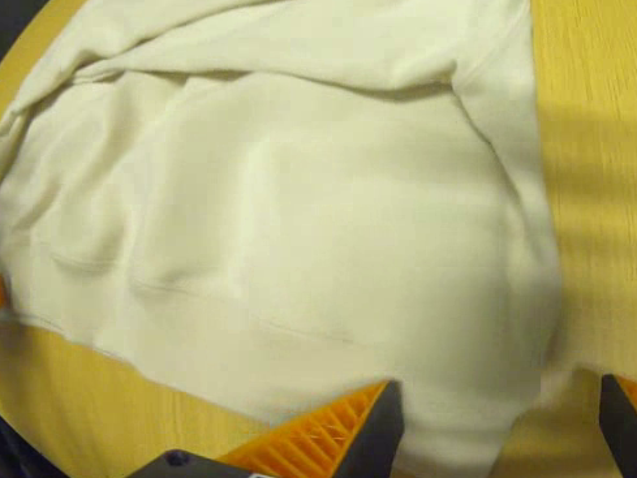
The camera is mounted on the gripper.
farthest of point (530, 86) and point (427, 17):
Point (427, 17)
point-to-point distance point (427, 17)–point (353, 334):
19.1 centimetres
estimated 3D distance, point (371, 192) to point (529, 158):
7.3 centimetres
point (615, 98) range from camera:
16.1 centimetres
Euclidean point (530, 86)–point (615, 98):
4.8 centimetres
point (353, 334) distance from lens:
16.7 centimetres
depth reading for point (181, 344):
19.1 centimetres
